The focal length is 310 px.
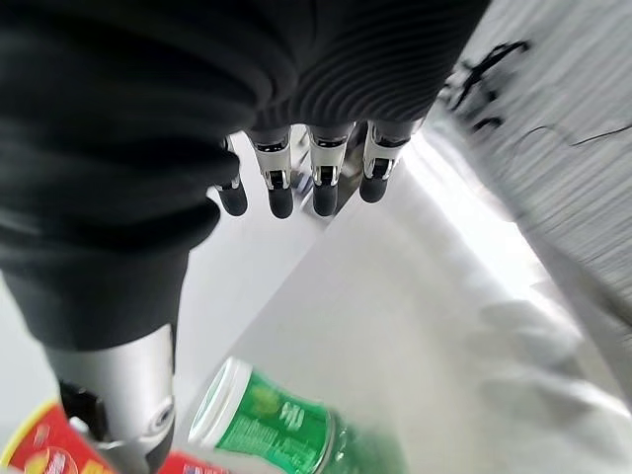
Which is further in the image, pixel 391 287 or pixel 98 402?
pixel 391 287

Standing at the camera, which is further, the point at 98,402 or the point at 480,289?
the point at 480,289

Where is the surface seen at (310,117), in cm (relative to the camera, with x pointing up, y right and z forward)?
(3.5, 0.3, 8.2)

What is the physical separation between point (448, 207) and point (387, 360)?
14.1 centimetres

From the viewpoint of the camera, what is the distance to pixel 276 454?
164 mm

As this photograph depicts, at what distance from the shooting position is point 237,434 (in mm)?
159

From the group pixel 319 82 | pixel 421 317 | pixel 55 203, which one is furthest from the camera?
pixel 421 317

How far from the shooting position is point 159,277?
0.069 m

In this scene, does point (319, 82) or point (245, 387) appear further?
point (245, 387)

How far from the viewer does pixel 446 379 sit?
0.584 feet

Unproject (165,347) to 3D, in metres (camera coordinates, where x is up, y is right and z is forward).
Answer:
(-0.025, -0.036, 0.083)

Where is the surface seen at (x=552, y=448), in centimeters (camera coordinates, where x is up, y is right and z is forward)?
(-8.6, 11.0, 13.5)

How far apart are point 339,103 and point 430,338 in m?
0.173

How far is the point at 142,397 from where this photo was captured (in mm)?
77

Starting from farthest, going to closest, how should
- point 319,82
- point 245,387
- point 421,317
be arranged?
point 421,317, point 245,387, point 319,82

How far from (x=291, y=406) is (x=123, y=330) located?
0.428 feet

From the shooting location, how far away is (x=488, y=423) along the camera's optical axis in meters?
0.153

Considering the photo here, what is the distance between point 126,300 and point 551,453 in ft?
0.582

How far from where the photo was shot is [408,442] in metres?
0.176

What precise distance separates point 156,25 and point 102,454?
0.320 feet

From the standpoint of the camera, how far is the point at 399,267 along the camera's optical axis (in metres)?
0.280

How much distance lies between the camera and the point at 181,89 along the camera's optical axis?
0.045m

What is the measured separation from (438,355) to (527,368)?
44 mm
